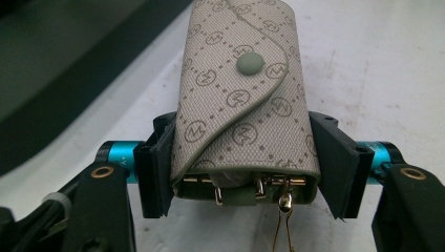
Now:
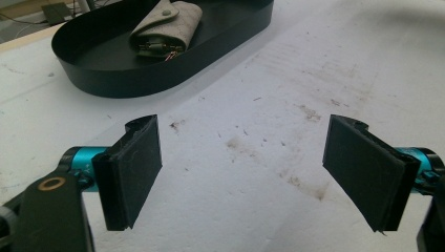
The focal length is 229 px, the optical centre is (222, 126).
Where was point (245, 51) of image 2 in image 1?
[164, 50]
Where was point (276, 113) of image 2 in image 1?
hidden
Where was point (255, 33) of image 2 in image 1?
[180, 10]
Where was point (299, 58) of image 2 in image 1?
hidden
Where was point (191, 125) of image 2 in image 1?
hidden
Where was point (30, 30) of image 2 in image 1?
out of view
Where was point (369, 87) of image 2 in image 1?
[359, 93]
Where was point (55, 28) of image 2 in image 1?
out of view
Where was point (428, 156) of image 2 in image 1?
on the gripper
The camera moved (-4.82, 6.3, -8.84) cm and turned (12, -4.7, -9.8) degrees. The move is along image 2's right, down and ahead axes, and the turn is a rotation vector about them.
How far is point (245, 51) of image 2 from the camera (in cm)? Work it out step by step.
Match in image 1: (164, 50)
Lens distortion: small
With the camera's turn undone = (164, 50) rotated by (-12, 4.7, 9.8) degrees = (195, 94)
Shift in x = 195 - 245 = -50 px
Pixels from centre = 195 - 222 = -27 px
Depth = (focal length * move right - pixels from centre * move ahead) / shift = (229 * (-4.82) - (-27) * (-8.84)) / (-50) = (-1103.78 - 238.68) / (-50) = -1342.46 / (-50) = 26.8 cm
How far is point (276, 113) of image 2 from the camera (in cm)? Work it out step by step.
Match in image 1: hidden, so can't triangulate
Estimated depth: about 19.8 cm
